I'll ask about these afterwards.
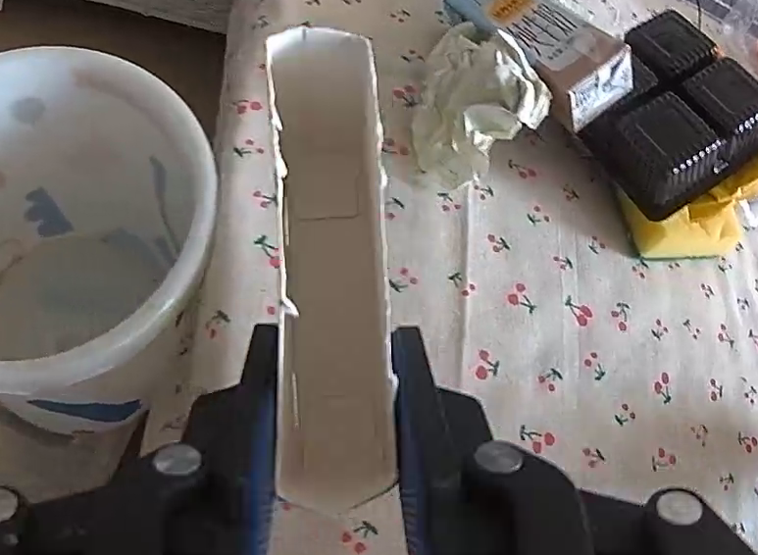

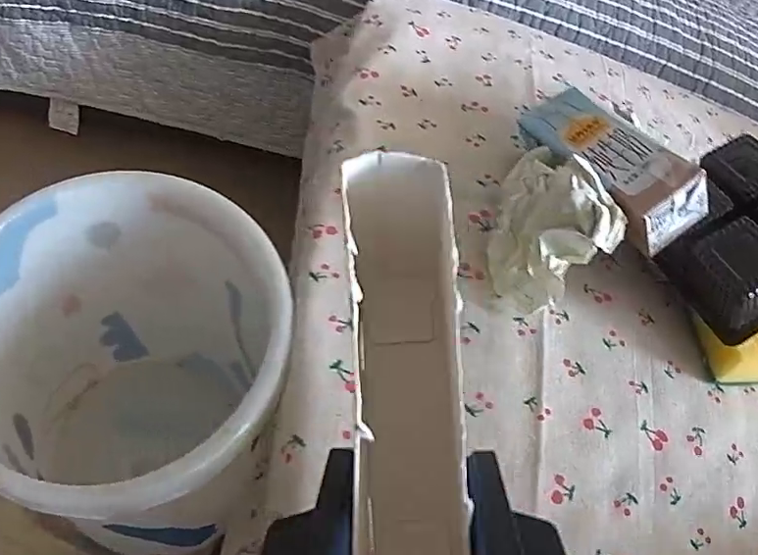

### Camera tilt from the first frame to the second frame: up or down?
up

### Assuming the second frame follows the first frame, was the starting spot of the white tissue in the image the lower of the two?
no

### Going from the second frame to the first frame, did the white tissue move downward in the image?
no

